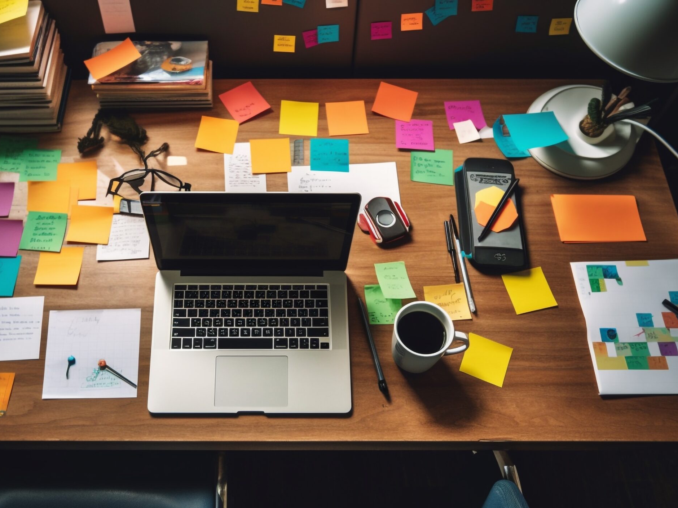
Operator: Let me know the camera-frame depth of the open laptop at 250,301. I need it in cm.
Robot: 96.8cm
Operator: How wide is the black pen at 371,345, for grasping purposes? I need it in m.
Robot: 0.009m
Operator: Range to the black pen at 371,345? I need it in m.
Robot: 0.949m
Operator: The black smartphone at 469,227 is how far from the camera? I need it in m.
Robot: 1.033m
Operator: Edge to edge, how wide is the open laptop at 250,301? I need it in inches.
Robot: 11.8in
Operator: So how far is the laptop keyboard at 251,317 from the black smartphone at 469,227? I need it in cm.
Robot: 40.7cm
